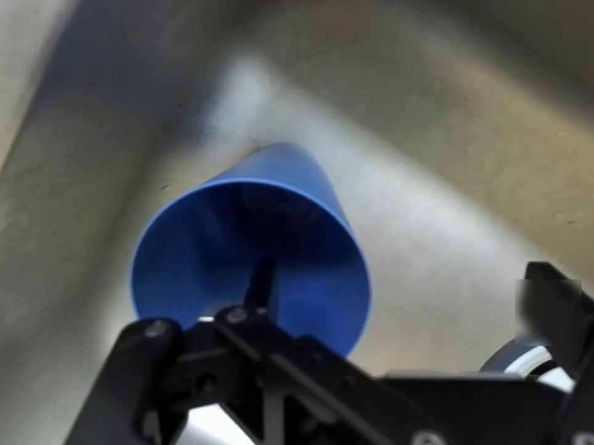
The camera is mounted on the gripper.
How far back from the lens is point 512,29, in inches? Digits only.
9.5

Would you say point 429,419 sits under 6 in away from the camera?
Yes

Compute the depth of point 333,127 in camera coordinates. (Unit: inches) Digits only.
11.6

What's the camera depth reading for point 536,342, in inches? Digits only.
13.5

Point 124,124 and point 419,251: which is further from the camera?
point 419,251

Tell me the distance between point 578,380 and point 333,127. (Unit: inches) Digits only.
9.1

